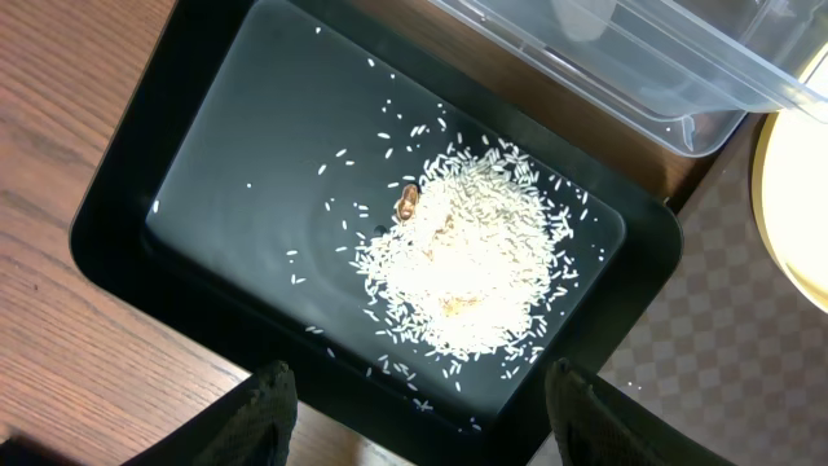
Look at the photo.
**Question:** Does the black tray at <194, 280> appear on the left or right relative to the tool tip?
**Answer:** left

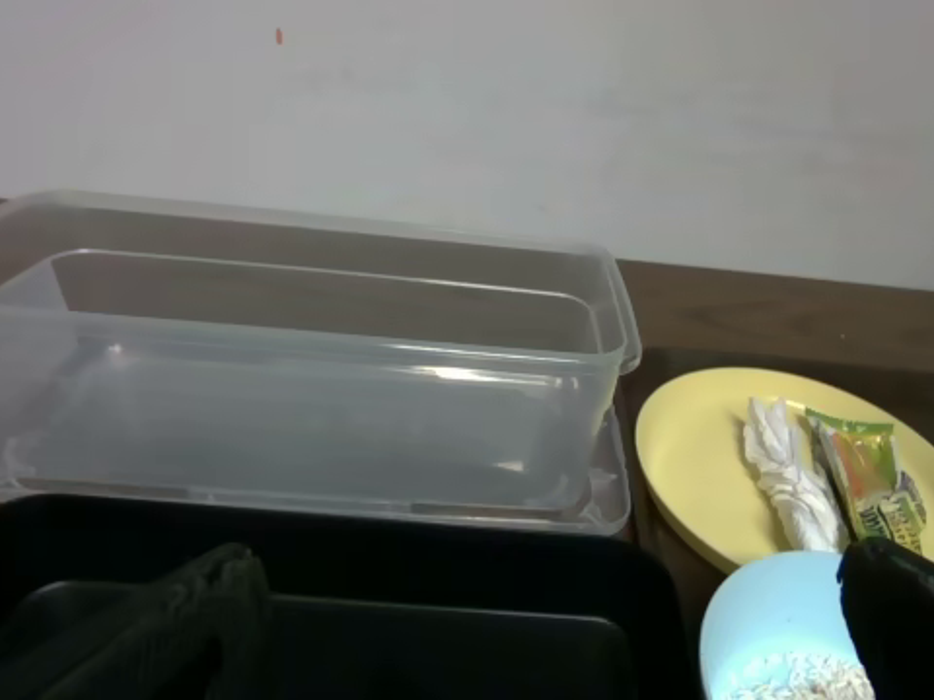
**Question:** Does the round yellow plate at <693, 417> appear on the left or right relative to the tool tip?
**Answer:** right

